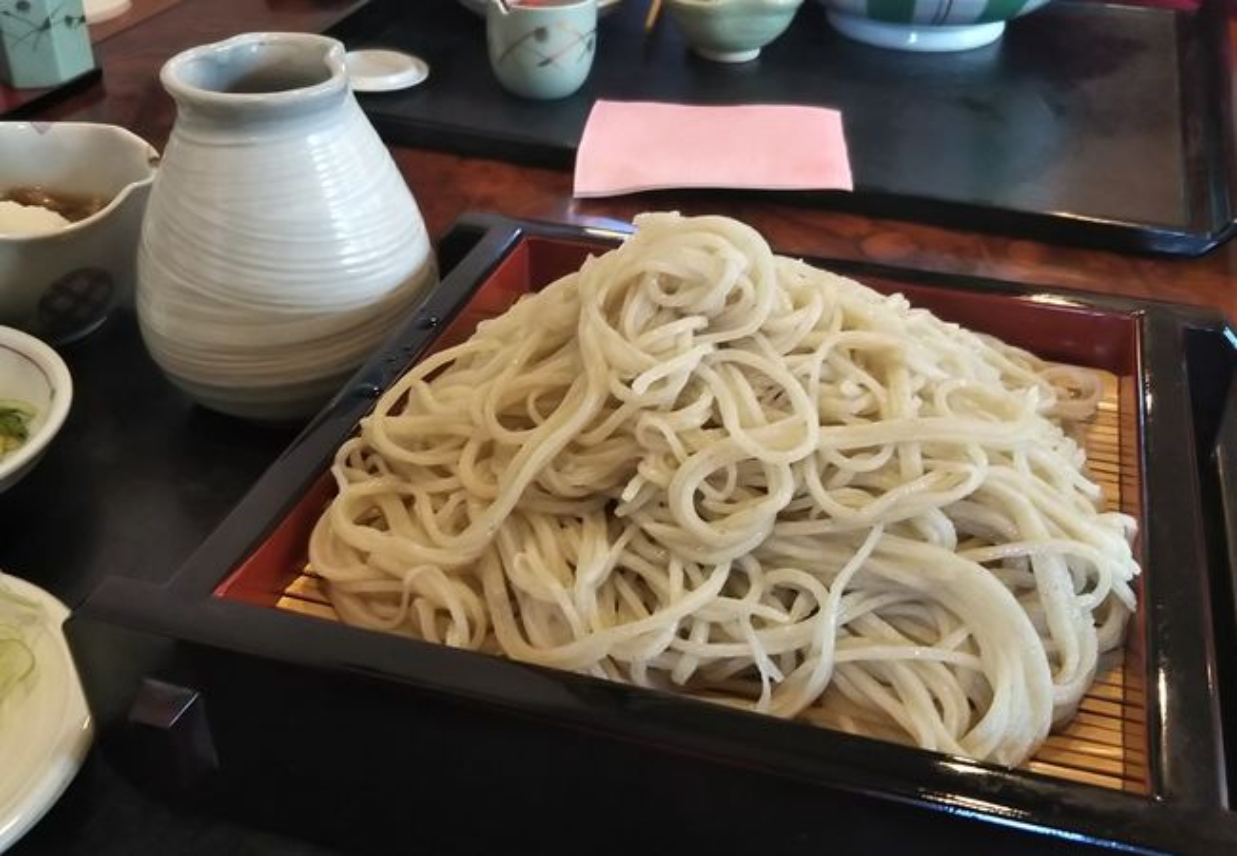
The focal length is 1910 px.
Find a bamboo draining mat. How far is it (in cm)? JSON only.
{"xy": [1114, 685], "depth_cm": 42.5}
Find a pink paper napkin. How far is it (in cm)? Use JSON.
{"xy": [710, 149], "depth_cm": 69.1}
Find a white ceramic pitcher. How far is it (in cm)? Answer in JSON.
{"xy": [274, 231], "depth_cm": 48.1}
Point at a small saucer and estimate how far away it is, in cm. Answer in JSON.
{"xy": [385, 69], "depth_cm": 75.9}
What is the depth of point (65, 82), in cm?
73.2
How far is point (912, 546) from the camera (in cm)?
42.6
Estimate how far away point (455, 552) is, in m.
0.438
